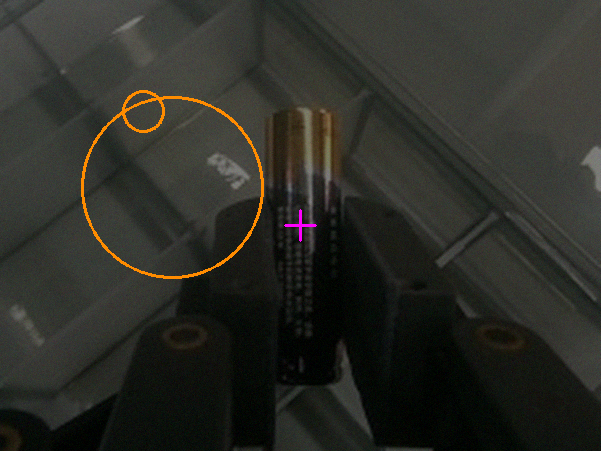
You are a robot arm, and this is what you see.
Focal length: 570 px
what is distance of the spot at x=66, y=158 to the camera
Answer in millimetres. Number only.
166
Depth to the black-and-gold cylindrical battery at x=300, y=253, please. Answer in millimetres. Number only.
105
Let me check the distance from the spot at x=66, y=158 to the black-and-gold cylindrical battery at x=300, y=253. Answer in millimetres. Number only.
96
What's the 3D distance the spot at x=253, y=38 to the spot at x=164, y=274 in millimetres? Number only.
88
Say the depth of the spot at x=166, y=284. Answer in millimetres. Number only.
165
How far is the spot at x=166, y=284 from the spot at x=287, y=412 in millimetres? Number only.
53
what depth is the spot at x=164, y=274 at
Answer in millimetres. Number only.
155
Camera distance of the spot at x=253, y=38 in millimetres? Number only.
191
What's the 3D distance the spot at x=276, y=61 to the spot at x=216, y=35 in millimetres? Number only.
38
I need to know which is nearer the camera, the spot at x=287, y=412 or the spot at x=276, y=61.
spot at x=287, y=412
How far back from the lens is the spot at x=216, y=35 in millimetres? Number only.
174
